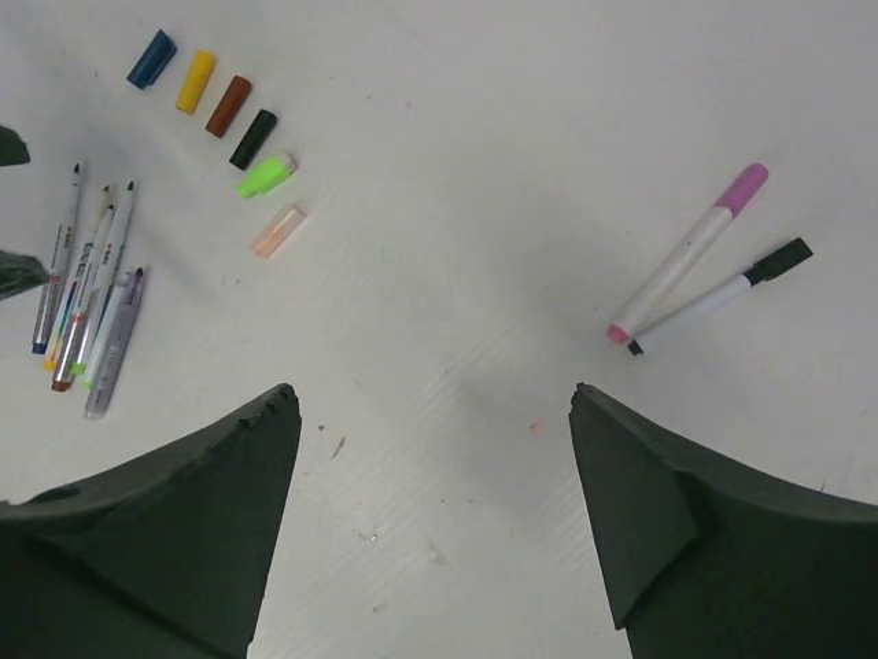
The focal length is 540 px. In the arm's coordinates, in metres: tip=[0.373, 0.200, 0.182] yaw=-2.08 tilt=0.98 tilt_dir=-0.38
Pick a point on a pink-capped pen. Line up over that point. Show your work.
Pink-capped pen: pixel (685, 258)
Spot straight below the gripper: (492, 386)
Error right in the image ≈ 0.108 m
Error up in the image ≈ 0.072 m
Image right, in the arm's axes = (cos(yaw), sin(yaw)) = (cos(-2.08), sin(-2.08)) = (-0.487, -0.873)
Image up, in the arm's axes = (-sin(yaw), cos(yaw)) = (0.873, -0.487)
Move = error right × image right + error up × image up = 0.108 × (-0.487, -0.873) + 0.072 × (0.873, -0.487) = (0.010, -0.129) m
New position = tip + move = (0.373, 0.200) + (0.010, -0.129) = (0.383, 0.071) m
Length of the move = √(0.010² + (-0.129)²) = 0.129 m
Lined up before the move (within 0.02 m)? 0.129 ≥ 0.02, so no
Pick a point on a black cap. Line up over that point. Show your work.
Black cap: pixel (785, 258)
Spot straight below the gripper: (492, 386)
Error right in the image ≈ 0.155 m
Error up in the image ≈ 0.067 m
Image right, in the arm's axes = (cos(yaw), sin(yaw)) = (cos(-2.08), sin(-2.08)) = (-0.487, -0.873)
Image up, in the arm's axes = (-sin(yaw), cos(yaw)) = (0.873, -0.487)
Move = error right × image right + error up × image up = 0.155 × (-0.487, -0.873) + 0.067 × (0.873, -0.487) = (-0.017, -0.168) m
New position = tip + move = (0.373, 0.200) + (-0.017, -0.168) = (0.356, 0.032) m
Length of the move = √((-0.017)² + (-0.168)²) = 0.169 m
Lined up before the move (within 0.02 m)? 0.169 ≥ 0.02, so no
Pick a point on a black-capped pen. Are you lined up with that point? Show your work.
Black-capped pen: pixel (707, 301)
Spot straight below the gripper: (492, 386)
Error right in the image ≈ 0.118 m
Error up in the image ≈ 0.047 m
Image right, in the arm's axes = (cos(yaw), sin(yaw)) = (cos(-2.08), sin(-2.08)) = (-0.487, -0.873)
Image up, in the arm's axes = (-sin(yaw), cos(yaw)) = (0.873, -0.487)
Move = error right × image right + error up × image up = 0.118 × (-0.487, -0.873) + 0.047 × (0.873, -0.487) = (-0.016, -0.126) m
New position = tip + move = (0.373, 0.200) + (-0.016, -0.126) = (0.357, 0.074) m
Length of the move = √((-0.016)² + (-0.126)²) = 0.127 m
Lined up (within 0.02 m)? 0.127 ≥ 0.02, so no
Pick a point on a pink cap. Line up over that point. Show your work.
Pink cap: pixel (746, 187)
Spot straight below the gripper: (492, 386)
Error right in the image ≈ 0.139 m
Error up in the image ≈ 0.108 m
Image right, in the arm's axes = (cos(yaw), sin(yaw)) = (cos(-2.08), sin(-2.08)) = (-0.487, -0.873)
Image up, in the arm's axes = (-sin(yaw), cos(yaw)) = (0.873, -0.487)
Move = error right × image right + error up × image up = 0.139 × (-0.487, -0.873) + 0.108 × (0.873, -0.487) = (0.027, -0.174) m
New position = tip + move = (0.373, 0.200) + (0.027, -0.174) = (0.400, 0.026) m
Length of the move = √(0.027² + (-0.174)²) = 0.176 m
Lined up before the move (within 0.02 m)? 0.176 ≥ 0.02, so no
